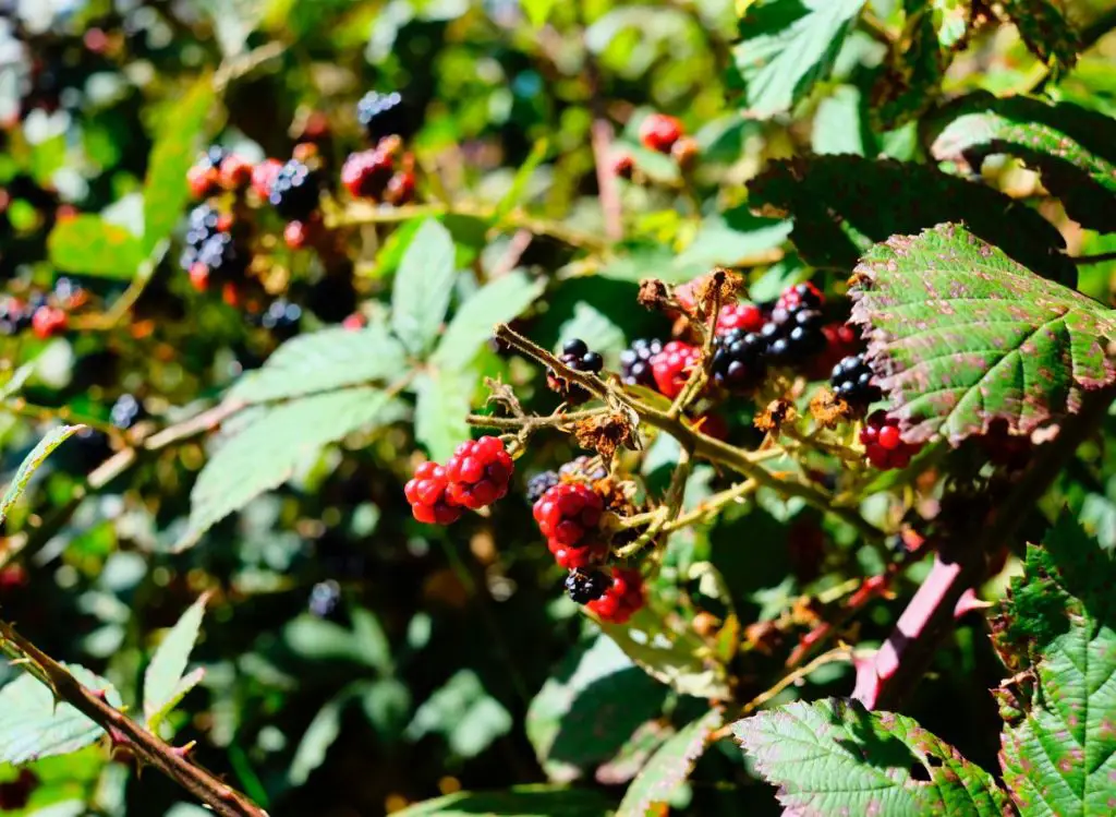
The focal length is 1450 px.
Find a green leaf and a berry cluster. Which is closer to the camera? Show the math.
Green leaf: at (897, 209), depth ≈ 34.0 cm
Berry cluster: at (460, 482), depth ≈ 29.7 cm
Depths: 29.7 < 34.0
Answer: berry cluster
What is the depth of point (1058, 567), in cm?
30.6
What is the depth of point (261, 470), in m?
0.404
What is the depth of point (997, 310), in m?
0.285
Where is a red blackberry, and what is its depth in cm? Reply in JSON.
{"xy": [569, 514], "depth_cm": 29.8}
